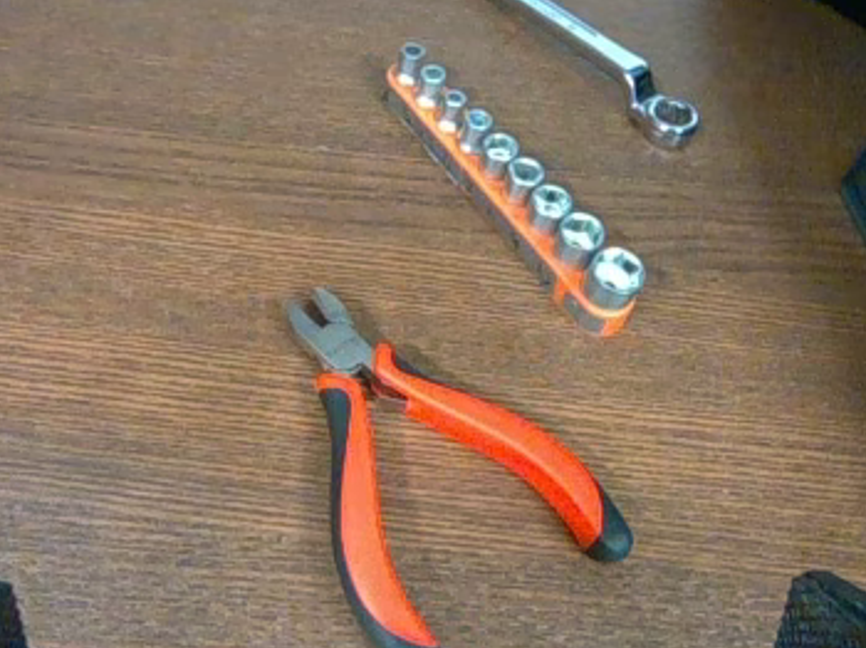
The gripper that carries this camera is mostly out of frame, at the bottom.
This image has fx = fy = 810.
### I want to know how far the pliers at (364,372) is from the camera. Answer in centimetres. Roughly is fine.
22

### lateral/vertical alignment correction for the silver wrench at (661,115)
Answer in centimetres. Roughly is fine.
9 to the right / 2 up

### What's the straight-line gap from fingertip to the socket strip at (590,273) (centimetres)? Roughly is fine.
15

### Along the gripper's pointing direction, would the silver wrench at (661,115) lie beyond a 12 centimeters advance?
yes

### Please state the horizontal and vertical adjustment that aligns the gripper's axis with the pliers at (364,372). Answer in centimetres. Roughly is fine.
1 to the left / 3 down

